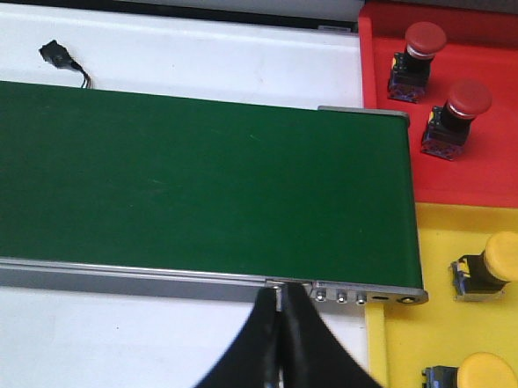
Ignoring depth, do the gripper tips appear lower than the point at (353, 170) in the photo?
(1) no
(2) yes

2

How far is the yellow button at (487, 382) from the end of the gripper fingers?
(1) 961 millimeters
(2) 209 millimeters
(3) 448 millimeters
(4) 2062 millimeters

2

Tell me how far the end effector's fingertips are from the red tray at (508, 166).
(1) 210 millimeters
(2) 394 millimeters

2

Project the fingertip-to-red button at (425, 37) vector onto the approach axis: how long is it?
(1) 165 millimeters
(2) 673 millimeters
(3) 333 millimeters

3

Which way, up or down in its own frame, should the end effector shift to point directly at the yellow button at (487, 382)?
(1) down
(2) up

1

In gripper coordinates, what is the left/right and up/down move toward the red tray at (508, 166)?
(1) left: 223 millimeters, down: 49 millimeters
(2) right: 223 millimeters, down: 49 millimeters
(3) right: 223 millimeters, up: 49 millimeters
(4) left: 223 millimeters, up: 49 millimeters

2

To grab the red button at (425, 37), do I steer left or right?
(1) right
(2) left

1

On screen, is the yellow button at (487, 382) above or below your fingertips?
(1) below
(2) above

1

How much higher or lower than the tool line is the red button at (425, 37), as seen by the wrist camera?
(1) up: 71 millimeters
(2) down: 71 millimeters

1

